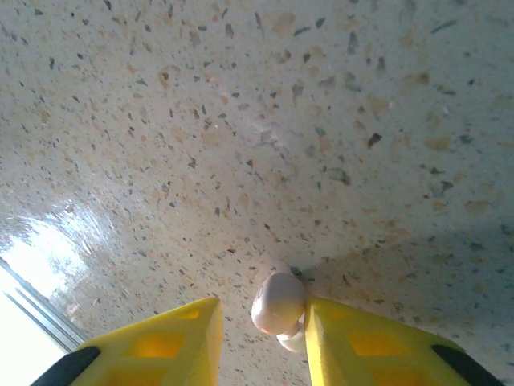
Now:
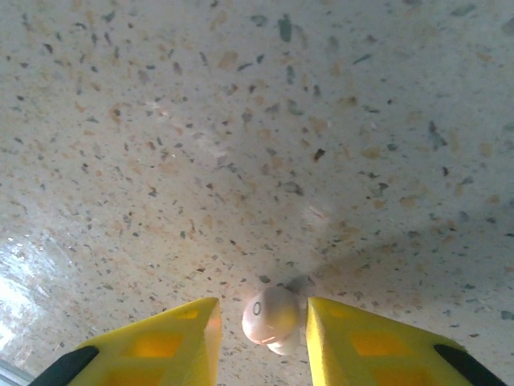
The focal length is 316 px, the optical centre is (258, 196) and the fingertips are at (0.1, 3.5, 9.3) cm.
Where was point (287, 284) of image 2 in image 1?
[319, 280]
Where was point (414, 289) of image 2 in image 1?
[467, 312]
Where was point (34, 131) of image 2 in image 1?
[90, 90]
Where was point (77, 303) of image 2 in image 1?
[114, 264]
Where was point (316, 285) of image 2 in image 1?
[351, 287]
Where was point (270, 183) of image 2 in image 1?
[314, 167]
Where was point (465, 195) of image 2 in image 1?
out of view
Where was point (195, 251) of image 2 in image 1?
[228, 230]
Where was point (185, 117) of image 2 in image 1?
[233, 85]
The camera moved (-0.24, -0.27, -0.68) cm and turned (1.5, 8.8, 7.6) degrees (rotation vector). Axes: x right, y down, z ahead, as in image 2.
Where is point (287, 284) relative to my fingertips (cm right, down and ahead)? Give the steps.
In image 1: (319, 280)
Lens distortion: small
Corrected for the turn = (319, 280) rotated by (-1.5, -8.8, -7.6) degrees = (281, 282)
Parallax in x = 281 - 287 = -6 px, too small to triangulate
Estimated depth ≈ 10.4 cm
Right of the camera = (x - centre x) · depth / focal length = (287 - 258) · 10.4 / 316 = 1.0 cm
Down from the camera = (y - centre y) · depth / focal length = (284 - 196) · 10.4 / 316 = 2.9 cm
From the fingertips = (right, down, depth) - fingertips = (1.0, 2.9, 10.4) - (0.1, 3.5, 9.3) = (0.9, -0.6, 1.1) cm
Is that point where the fingertips would close? maybe
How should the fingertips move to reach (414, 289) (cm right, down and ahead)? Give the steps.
In image 1: (467, 312)
Lens distortion: small
Corrected for the turn = (467, 312) rotated by (-1.5, -8.8, -7.6) degrees = (417, 288)
Parallax in x = 417 - 414 = 3 px, too small to triangulate
Estimated depth ≈ 9.2 cm
Right of the camera = (x - centre x) · depth / focal length = (414 - 258) · 9.2 / 316 = 4.5 cm
Down from the camera = (y - centre y) · depth / focal length = (289 - 196) · 9.2 / 316 = 2.7 cm
From the fingertips = (right, down, depth) - fingertips = (4.5, 2.7, 9.2) - (0.1, 3.5, 9.3) = (4.4, -0.8, -0.1) cm
Is that point where the fingertips would close? maybe
